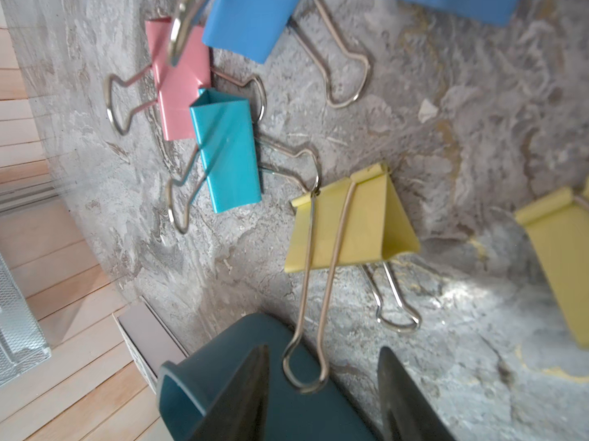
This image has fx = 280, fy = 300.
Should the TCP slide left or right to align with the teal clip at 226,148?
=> Easy: left.
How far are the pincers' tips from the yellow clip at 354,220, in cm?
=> My estimate: 4.6 cm.
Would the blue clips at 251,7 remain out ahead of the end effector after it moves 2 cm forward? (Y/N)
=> Y
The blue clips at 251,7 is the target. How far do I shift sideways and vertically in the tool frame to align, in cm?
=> Aligning the claw with the blue clips at 251,7 in the tool frame takes 2.5 cm to the left and 10.2 cm up.
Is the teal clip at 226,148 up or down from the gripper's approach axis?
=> In gripper coordinates, pointing straight at the teal clip at 226,148 requires the gripper to move up.
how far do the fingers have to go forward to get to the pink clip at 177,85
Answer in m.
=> Looks like 0.080 m.
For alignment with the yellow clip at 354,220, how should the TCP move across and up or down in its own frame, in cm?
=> It's 1.0 cm to the right and 3.9 cm up in the gripper's frame.
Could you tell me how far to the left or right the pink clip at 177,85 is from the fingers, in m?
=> About 0.072 m to the left, I think.
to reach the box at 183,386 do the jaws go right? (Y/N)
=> N
